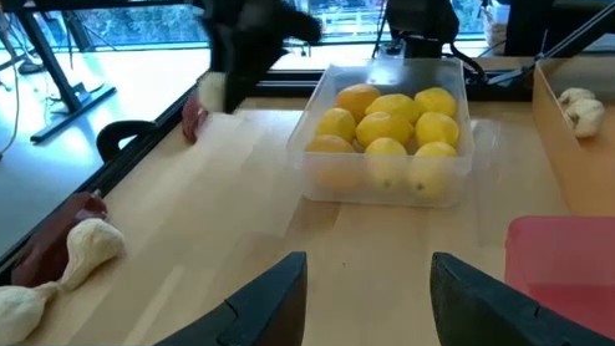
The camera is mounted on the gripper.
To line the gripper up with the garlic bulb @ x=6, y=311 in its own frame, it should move 26.8 centimeters to the left and 13.4 centimeters down.
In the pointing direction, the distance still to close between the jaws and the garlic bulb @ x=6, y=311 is 16.6 centimeters.
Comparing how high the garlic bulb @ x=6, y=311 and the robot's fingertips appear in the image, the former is lower.
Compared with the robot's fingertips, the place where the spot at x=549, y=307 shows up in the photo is lower.
